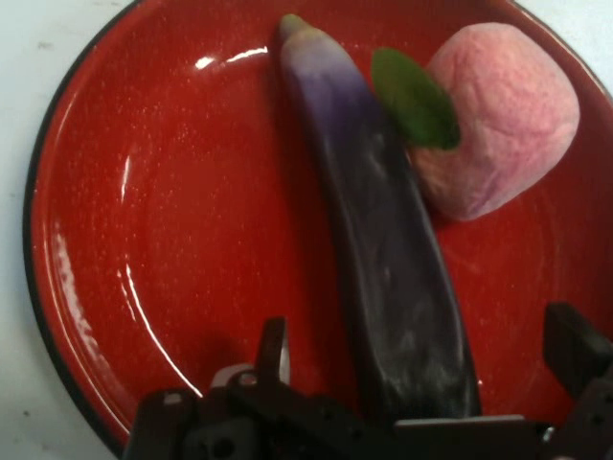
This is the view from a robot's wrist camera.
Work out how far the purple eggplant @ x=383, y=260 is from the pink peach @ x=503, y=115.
~67 mm.
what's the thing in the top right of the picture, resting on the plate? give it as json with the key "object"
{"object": "peach"}
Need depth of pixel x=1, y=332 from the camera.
~214 mm.
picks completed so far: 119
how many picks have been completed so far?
119 picks
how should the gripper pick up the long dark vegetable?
grip gently across its middle
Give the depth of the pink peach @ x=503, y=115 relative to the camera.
~208 mm.
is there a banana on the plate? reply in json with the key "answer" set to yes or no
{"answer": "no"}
